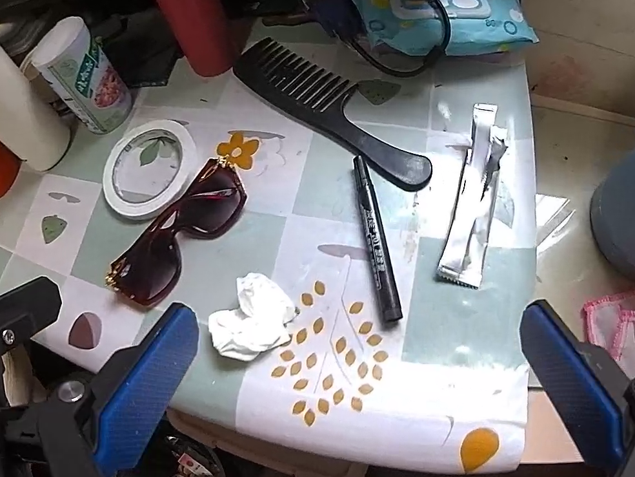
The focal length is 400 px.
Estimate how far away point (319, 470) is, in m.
0.39
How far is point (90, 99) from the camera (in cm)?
32.2
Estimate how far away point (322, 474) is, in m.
0.39
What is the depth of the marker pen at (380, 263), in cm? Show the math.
Real span ~ 13.4 cm
Edge pixels: (360, 155), (392, 325)
Span in the image = sqrt((392 - 360)**2 + (325 - 155)**2) = 173 px
Distance from the camera = focal length * real span / span in the image = 400 * 13.4 / 173 = 31.0 cm
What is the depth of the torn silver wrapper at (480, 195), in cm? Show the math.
Real span ~ 3.1 cm
Edge pixels: (457, 191), (495, 199)
Span in the image = sqrt((495 - 457)**2 + (199 - 191)**2) = 39 px
Distance from the camera = focal length * real span / span in the image = 400 * 3.1 / 39 = 31.8 cm
